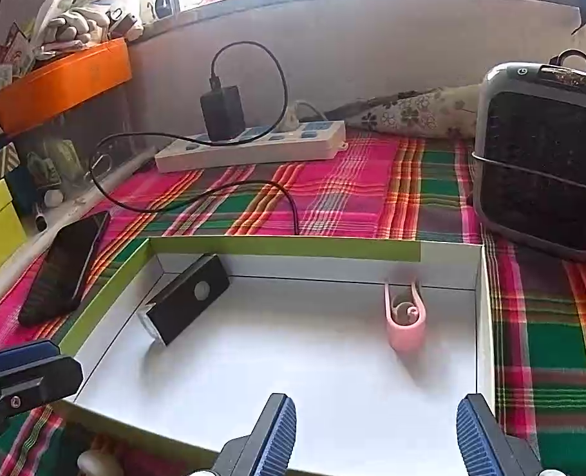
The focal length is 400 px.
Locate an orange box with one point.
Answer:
(64, 82)

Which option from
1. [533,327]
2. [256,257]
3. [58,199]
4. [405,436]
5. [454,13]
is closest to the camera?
[405,436]

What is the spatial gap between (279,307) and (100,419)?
131mm

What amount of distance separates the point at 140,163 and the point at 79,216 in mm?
147

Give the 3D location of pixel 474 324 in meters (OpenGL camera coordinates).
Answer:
(0.102, -0.048, -0.204)

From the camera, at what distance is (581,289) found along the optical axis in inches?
8.27

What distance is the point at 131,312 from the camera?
27.6cm

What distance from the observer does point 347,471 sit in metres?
0.150

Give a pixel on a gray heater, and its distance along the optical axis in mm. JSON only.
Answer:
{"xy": [559, 159], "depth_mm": 207}

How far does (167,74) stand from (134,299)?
0.465m

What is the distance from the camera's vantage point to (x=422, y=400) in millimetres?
172

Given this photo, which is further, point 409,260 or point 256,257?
point 256,257

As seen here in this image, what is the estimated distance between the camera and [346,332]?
22.0cm

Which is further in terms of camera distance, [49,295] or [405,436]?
[49,295]

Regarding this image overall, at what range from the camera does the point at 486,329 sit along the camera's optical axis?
6.43 inches

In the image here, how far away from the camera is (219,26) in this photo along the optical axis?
54.0 centimetres

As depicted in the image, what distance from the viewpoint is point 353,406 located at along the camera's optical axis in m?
0.178

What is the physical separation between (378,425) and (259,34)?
53.9 cm

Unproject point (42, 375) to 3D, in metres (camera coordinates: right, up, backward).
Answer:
(-0.114, -0.053, -0.141)
